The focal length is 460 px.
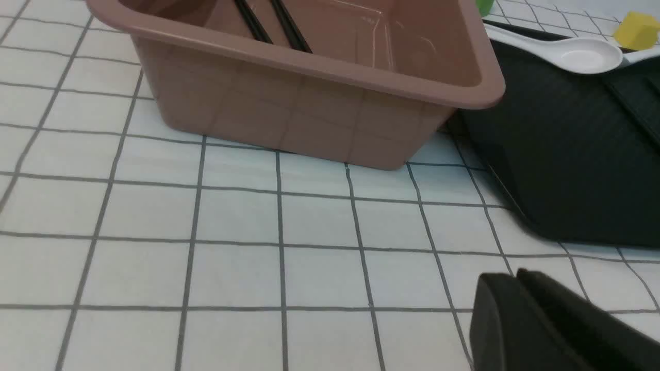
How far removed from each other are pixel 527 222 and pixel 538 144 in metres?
0.102

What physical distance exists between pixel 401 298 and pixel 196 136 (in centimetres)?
16.7

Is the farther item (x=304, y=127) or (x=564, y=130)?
(x=564, y=130)

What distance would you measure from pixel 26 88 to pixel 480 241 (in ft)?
1.017

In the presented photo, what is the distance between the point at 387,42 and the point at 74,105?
0.288 metres

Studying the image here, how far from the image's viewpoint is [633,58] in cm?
53.2

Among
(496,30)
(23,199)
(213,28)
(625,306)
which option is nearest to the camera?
(23,199)

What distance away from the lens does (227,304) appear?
232mm

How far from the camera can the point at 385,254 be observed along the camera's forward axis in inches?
10.90

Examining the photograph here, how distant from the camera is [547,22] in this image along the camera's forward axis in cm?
59.4

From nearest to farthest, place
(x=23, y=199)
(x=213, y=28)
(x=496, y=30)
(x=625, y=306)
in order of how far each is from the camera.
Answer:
(x=23, y=199)
(x=625, y=306)
(x=213, y=28)
(x=496, y=30)

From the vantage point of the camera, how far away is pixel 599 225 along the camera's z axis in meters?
0.334

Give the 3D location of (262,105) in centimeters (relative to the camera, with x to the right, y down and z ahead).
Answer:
(-4.1, -5.1, 27.5)

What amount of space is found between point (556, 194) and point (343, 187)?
0.163m

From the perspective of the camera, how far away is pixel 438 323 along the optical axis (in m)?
0.252

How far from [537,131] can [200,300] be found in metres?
0.312

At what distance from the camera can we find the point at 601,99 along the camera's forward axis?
0.469 m

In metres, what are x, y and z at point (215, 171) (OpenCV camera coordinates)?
(-0.073, -0.012, 0.290)

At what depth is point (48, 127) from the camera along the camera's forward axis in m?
0.284

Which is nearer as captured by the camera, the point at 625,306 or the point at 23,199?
the point at 23,199

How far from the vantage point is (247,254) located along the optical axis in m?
0.254

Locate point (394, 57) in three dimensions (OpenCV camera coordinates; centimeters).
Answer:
(5.9, -12.5, 43.8)

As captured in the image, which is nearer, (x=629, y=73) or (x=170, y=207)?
(x=170, y=207)
